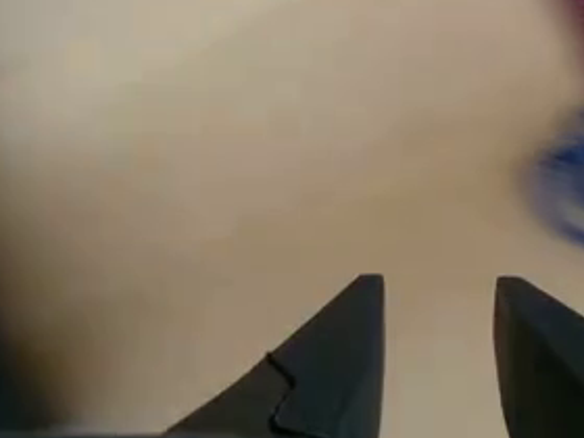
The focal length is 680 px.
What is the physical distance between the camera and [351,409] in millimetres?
69

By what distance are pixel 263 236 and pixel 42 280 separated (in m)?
0.06

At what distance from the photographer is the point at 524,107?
17.5 cm

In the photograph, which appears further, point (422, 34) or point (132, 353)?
point (132, 353)

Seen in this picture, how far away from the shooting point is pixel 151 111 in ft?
0.61

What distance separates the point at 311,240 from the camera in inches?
7.40

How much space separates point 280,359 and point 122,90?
0.427 feet

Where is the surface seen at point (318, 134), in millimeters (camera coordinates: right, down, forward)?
(7, -23, 183)

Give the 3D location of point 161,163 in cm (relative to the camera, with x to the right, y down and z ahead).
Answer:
(-3.5, -1.5, 19.0)

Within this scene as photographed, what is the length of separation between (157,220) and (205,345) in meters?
0.04

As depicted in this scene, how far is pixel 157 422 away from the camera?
20.2 cm

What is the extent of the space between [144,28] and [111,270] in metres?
0.07

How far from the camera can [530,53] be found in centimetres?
17.2

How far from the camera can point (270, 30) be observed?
0.18 m

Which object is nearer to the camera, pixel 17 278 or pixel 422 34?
pixel 422 34

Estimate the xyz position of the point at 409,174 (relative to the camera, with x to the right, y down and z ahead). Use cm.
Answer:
(3.2, -1.2, 18.2)

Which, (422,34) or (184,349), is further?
(184,349)

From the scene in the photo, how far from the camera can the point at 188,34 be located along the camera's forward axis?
0.18m

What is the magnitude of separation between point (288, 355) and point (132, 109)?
0.13 meters

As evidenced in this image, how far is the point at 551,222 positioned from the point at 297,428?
0.452ft

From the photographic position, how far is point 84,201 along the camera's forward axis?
0.636 ft
